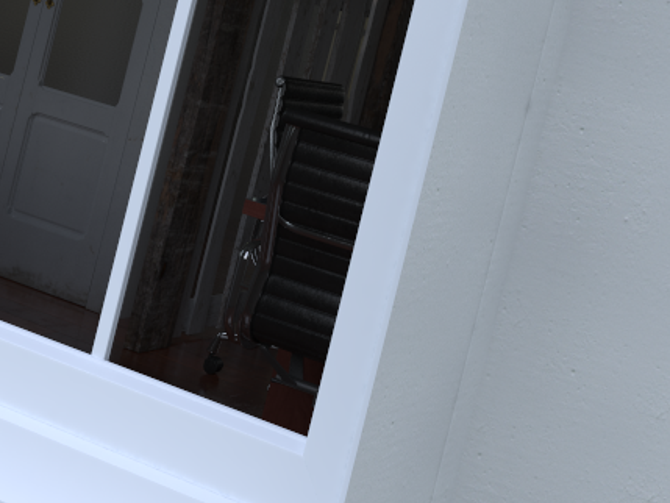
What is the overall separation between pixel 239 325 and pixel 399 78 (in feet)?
7.29

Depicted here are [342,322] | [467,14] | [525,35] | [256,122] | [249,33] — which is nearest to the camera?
[467,14]

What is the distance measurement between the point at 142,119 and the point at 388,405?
3993 mm

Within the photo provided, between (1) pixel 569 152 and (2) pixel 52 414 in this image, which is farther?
(2) pixel 52 414

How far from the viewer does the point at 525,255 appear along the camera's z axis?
4.67 ft

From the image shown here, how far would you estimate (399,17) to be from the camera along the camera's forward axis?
18.9ft

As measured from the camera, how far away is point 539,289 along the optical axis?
1419mm

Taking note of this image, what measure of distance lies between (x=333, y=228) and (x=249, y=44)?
1716mm

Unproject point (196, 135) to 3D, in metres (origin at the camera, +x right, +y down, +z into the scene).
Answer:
(-0.46, -0.39, 4.74)

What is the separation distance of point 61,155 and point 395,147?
13.6 feet

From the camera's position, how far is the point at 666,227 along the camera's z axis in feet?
4.44

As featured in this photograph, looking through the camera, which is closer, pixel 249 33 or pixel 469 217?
pixel 469 217

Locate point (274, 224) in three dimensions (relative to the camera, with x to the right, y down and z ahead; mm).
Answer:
(-147, -69, 3447)

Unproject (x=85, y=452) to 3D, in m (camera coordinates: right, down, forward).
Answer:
(-0.25, 0.20, 1.52)

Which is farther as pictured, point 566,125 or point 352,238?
point 352,238

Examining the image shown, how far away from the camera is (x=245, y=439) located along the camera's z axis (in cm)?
145

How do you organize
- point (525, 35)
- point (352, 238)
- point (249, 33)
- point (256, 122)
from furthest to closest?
point (256, 122) → point (249, 33) → point (352, 238) → point (525, 35)

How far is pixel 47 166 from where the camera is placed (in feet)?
17.6

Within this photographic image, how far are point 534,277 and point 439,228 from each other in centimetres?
21

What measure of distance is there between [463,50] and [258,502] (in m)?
0.52

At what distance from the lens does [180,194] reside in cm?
477

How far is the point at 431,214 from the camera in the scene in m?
1.22

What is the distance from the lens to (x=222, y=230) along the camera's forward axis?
203 inches
